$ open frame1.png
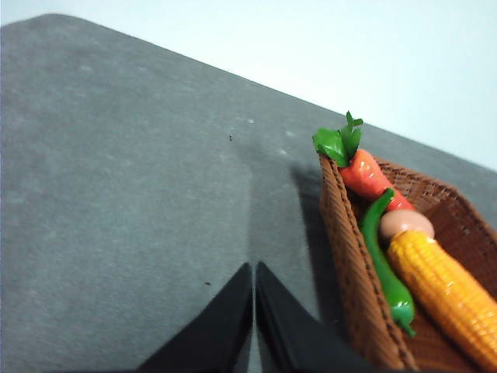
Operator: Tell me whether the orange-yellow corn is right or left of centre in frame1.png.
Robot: Right
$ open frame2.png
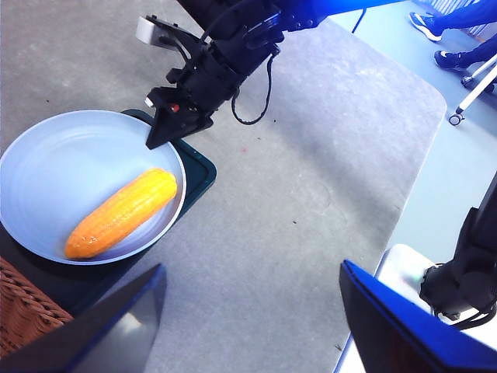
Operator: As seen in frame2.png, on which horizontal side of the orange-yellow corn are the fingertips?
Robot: Right
